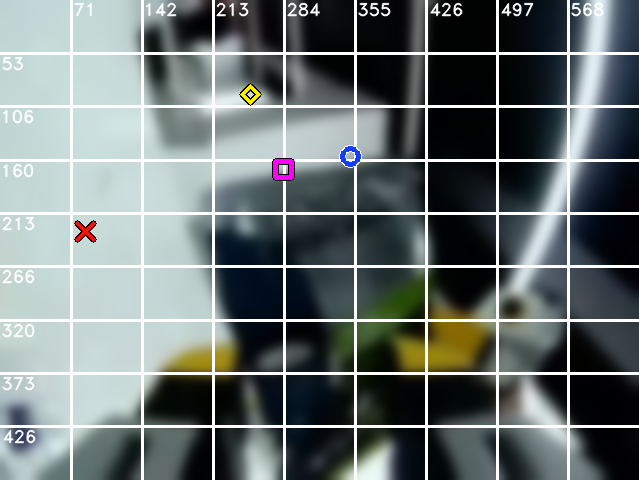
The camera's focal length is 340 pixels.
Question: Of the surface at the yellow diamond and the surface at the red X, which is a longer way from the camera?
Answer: surface at the yellow diamond

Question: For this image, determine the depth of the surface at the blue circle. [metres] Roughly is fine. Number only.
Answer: 3.3

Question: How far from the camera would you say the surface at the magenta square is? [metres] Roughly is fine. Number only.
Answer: 3.1

